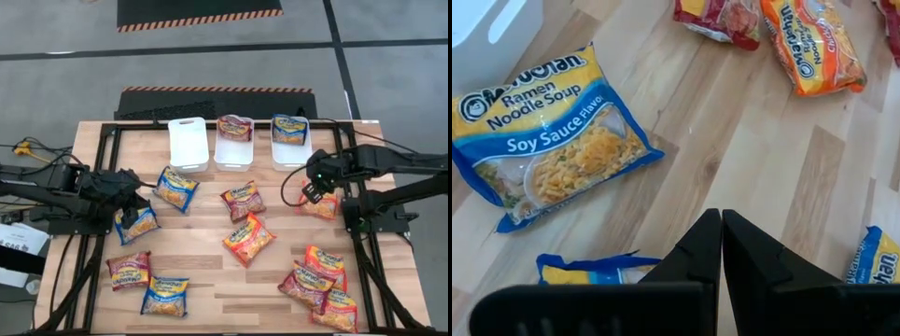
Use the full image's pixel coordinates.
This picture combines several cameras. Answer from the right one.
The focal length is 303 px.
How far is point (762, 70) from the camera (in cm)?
36.4
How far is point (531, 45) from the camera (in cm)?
28.2
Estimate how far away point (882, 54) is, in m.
0.45
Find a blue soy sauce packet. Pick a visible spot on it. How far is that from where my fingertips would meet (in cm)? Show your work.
Where the fingertips would meet: pixel (720, 224), depth ≈ 11.0 cm
Blue soy sauce packet: pixel (541, 140), depth ≈ 21.9 cm
Ahead = object depth - fingertip depth = 21.9 - 11.0 = 10.9 cm
Right of the fingertips ≈ -12.1 cm
Down from the fingertips ≈ -4.1 cm
Total distance = √(ahead² + right² + down²) = √(10.9² + (-12.1)² + (-4.1)²) = 16.8 cm
